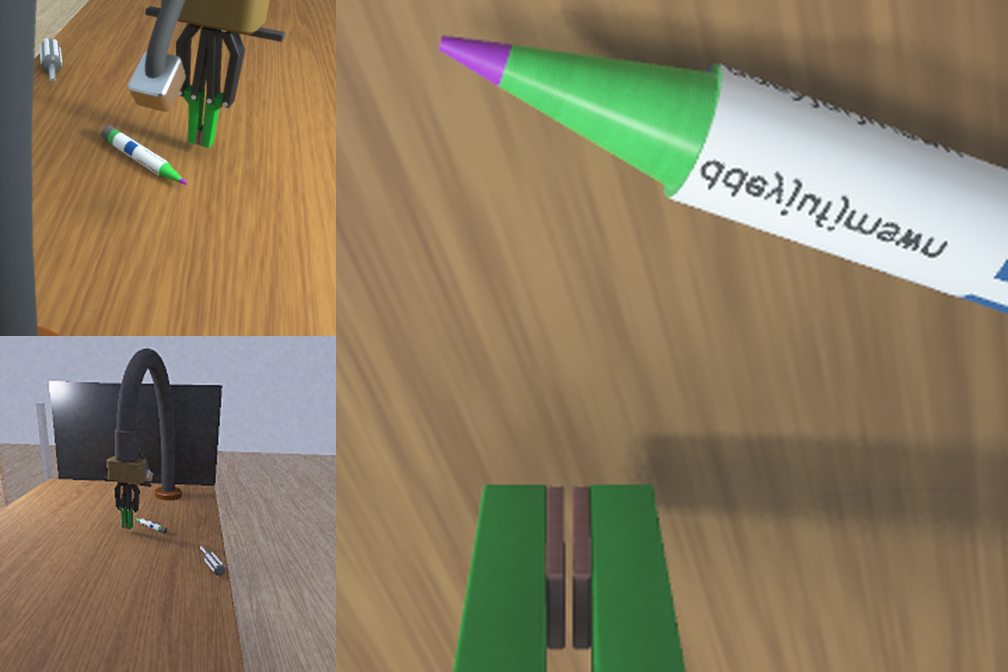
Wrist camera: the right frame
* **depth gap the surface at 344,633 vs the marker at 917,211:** 5.6 centimetres
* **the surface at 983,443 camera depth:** 14.7 centimetres
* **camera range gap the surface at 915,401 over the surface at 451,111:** 3.0 centimetres
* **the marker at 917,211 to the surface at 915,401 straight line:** 4.2 centimetres
